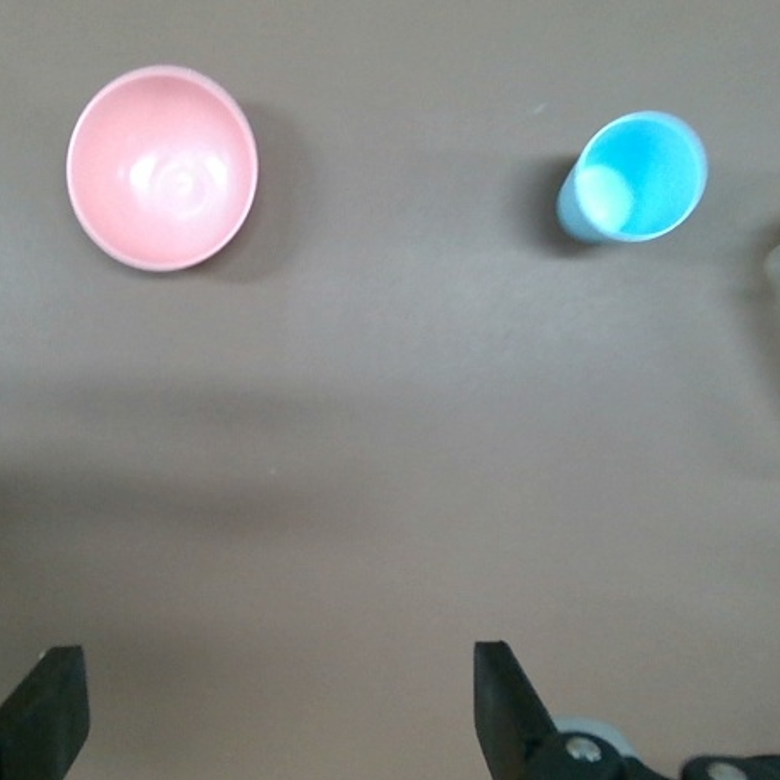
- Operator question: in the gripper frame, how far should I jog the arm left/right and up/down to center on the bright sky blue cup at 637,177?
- Right: 0.24 m / up: 0.19 m
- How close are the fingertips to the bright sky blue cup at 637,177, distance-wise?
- 0.45 m
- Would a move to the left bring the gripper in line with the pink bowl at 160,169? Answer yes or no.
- Yes
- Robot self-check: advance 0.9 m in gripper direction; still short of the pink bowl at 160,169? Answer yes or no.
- No
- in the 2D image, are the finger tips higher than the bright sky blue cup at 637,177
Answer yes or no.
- No
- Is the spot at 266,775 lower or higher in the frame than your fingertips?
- Lower
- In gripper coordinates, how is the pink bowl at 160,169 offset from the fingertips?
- Left: 0.11 m / up: 0.20 m / forward: 0.36 m
